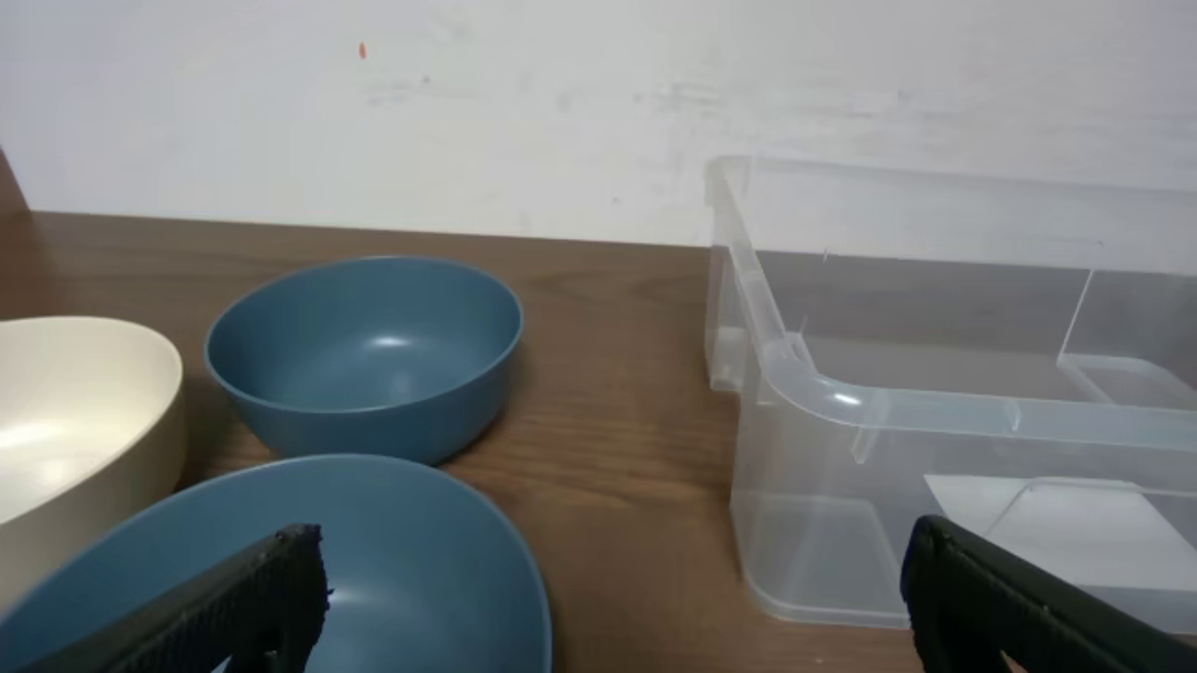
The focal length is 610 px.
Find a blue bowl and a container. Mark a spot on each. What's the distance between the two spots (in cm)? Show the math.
Blue bowl: pixel (360, 354), depth ≈ 40.1 cm
Container: pixel (954, 315), depth ≈ 45.8 cm
Difference across the image ≈ 42.8 cm
Depth difference = 45.8 - 40.1 = 5.7 cm
Total distance = √(difference across the image² + depth difference²) = √(42.8² + 5.7²) = 43.2 cm
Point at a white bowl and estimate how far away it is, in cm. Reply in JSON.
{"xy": [94, 442], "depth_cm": 33.3}
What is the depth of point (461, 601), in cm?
24.8
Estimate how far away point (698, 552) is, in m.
0.294
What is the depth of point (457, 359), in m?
0.400
